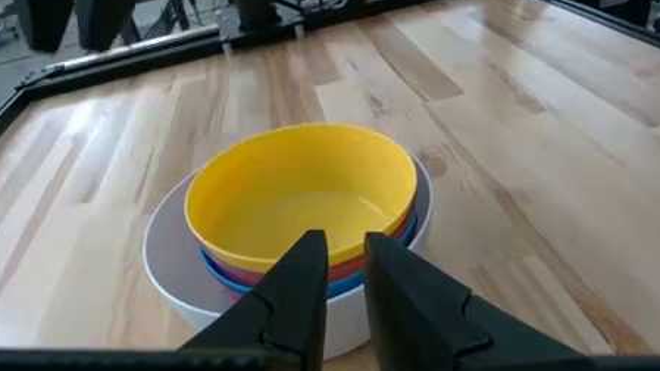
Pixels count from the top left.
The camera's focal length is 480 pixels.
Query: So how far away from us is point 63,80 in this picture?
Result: 28.0 inches.
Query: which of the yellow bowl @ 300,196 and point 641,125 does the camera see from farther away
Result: Point 641,125.
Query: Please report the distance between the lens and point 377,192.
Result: 11.4 inches.
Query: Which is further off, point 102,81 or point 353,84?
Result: Point 102,81.
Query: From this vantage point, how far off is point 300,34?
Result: 29.0 inches.
